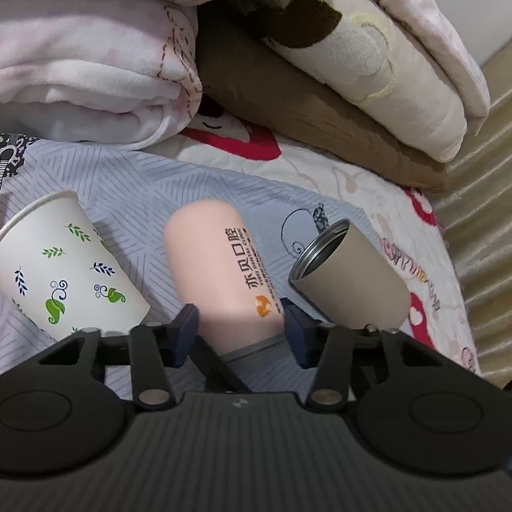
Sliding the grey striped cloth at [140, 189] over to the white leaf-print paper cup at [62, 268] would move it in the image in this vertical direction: down.
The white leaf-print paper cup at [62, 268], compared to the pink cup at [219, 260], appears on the left side in the image.
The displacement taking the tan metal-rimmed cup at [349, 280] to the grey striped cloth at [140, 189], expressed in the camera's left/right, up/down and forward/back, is 166 mm left, 72 mm up and 7 mm forward.
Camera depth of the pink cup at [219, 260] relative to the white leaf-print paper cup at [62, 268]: farther.
